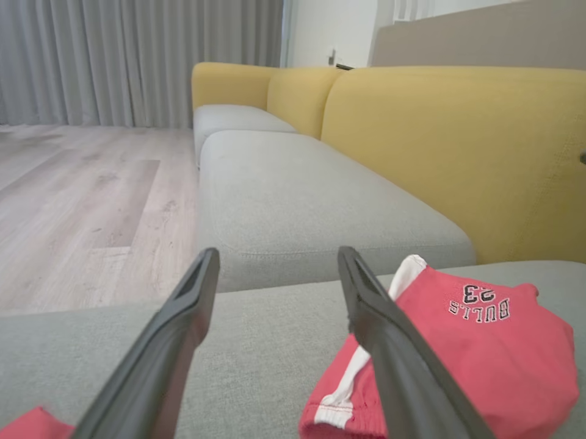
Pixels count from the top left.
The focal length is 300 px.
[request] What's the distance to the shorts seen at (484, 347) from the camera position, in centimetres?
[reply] 24.1 cm
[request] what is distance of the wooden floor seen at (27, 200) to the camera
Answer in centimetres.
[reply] 129.5 cm
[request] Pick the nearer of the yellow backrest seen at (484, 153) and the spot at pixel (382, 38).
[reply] The yellow backrest seen at (484, 153)
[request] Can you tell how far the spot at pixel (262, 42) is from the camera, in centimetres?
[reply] 314.8 cm
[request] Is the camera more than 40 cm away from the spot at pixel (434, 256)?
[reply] Yes
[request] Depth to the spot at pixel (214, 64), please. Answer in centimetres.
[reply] 245.4 cm
